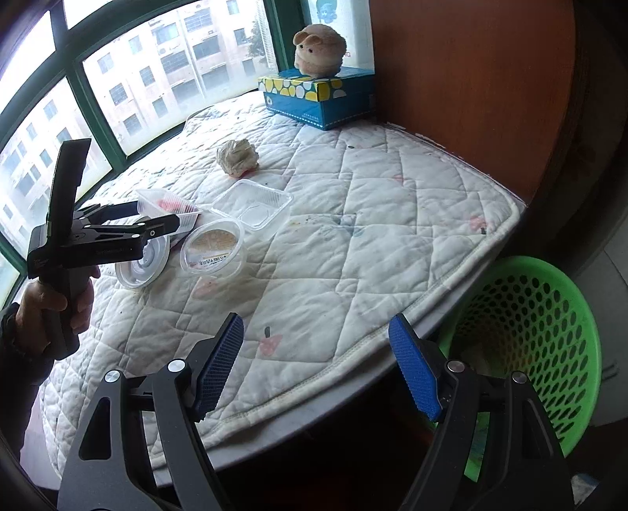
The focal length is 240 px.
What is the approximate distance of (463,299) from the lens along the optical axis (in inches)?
7.36

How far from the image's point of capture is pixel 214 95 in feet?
1.909

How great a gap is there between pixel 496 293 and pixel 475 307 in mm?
35

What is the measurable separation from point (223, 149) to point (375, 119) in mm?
267

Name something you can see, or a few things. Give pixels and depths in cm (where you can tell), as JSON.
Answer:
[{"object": "mat", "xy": [353, 236], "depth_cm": 22.8}, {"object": "brown wooden panel", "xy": [463, 79], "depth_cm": 20.0}, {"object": "green basket", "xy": [538, 326]}]

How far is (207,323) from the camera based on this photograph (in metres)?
0.198

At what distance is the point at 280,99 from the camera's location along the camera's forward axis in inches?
16.15

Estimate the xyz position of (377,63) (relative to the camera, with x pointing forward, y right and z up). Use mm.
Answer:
(294, 101, 309)

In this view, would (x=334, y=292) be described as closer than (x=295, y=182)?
Yes

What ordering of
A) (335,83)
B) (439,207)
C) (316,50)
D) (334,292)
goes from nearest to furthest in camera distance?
(334,292), (439,207), (316,50), (335,83)

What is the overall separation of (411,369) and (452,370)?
0.79 inches

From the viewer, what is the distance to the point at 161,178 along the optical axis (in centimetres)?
39.9

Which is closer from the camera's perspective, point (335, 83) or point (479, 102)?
point (479, 102)

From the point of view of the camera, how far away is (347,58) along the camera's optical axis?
711mm

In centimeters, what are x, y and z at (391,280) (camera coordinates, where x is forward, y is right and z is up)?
(19.4, 6.3, -2.2)

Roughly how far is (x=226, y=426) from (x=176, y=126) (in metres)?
0.759

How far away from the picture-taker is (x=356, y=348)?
162 millimetres

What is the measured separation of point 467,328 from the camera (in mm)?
339
